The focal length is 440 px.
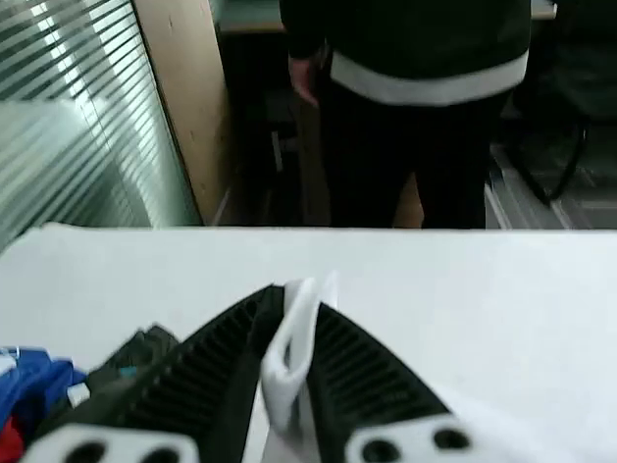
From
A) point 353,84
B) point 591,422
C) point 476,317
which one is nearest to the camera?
point 591,422

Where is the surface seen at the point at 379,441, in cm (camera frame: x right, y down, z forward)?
(1.2, 3.5, 7.4)

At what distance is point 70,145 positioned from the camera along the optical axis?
2.808 feet

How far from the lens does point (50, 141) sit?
805 millimetres

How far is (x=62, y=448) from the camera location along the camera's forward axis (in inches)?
2.73

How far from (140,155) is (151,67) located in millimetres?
250

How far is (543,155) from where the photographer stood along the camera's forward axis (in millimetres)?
2119

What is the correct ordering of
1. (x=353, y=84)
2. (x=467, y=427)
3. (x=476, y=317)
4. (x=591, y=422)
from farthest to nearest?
(x=353, y=84) > (x=476, y=317) > (x=591, y=422) > (x=467, y=427)

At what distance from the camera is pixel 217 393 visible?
90 millimetres

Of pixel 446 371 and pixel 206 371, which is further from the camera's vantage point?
pixel 446 371

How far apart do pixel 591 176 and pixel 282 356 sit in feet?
7.46

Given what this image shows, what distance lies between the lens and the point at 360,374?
0.315 feet

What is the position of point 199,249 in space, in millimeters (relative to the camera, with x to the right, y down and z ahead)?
(-156, 26, 633)

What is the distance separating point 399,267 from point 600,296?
0.23 meters

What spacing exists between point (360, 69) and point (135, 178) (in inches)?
23.93

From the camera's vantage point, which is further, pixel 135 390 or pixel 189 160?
pixel 189 160

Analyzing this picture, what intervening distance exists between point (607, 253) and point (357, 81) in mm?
517

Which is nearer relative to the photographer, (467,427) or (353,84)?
(467,427)

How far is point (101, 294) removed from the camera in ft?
1.88

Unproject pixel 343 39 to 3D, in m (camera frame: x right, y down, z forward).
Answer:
(0.065, -0.353, 0.817)

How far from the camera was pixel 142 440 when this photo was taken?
7.1 centimetres

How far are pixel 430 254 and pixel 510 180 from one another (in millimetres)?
1616

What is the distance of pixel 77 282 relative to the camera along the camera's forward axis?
594 millimetres
